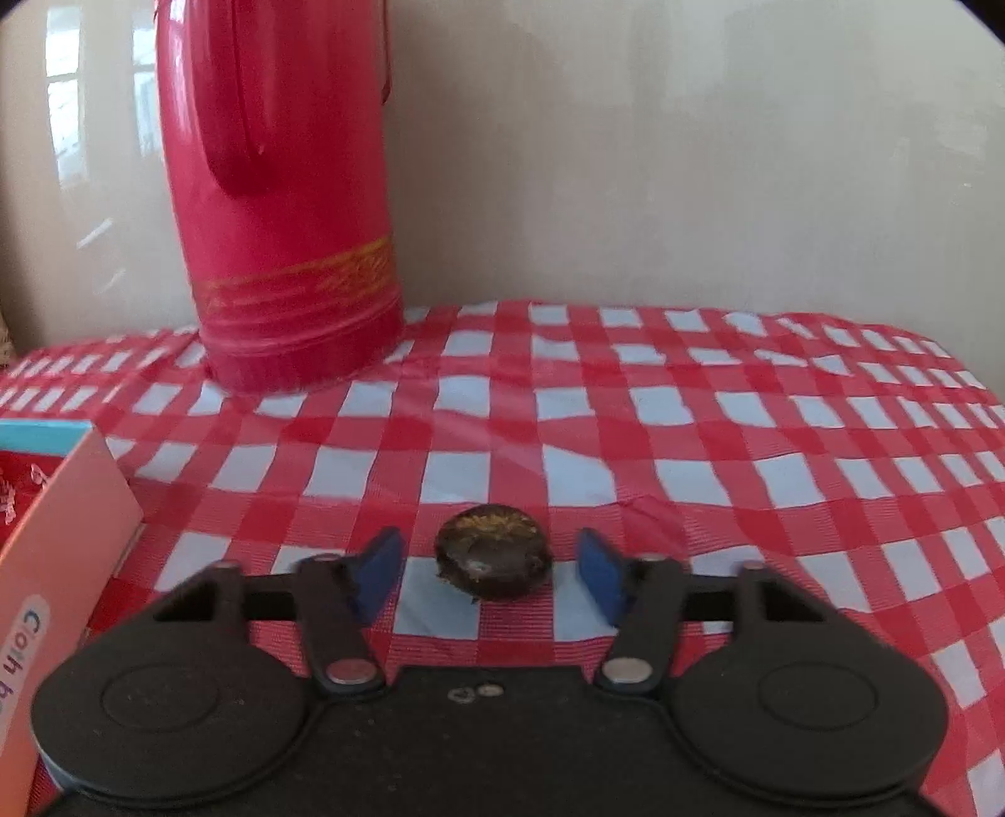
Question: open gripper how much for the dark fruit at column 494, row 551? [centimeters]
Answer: Close to 3.8 cm.

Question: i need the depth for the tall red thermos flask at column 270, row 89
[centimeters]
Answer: 17.2 cm or so.

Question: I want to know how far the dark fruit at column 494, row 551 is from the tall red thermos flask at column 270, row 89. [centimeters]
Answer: 24.3 cm

